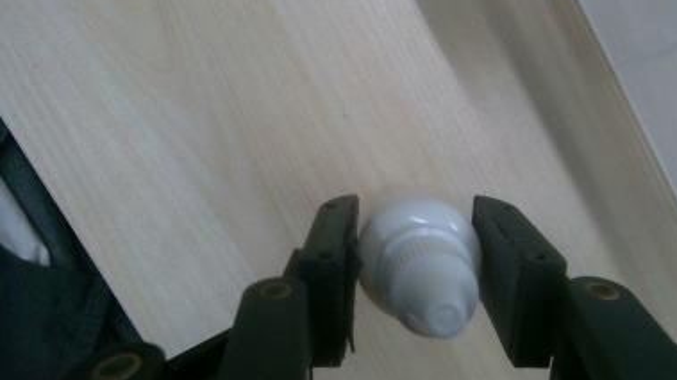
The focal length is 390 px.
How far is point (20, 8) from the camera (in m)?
0.144
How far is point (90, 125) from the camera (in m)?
0.147
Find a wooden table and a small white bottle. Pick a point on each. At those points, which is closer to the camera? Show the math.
Wooden table: pixel (179, 120), depth ≈ 14.9 cm
Small white bottle: pixel (420, 261), depth ≈ 7.8 cm
Comparison: 7.8 < 14.9
Closer to the camera: small white bottle
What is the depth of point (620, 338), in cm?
5.7
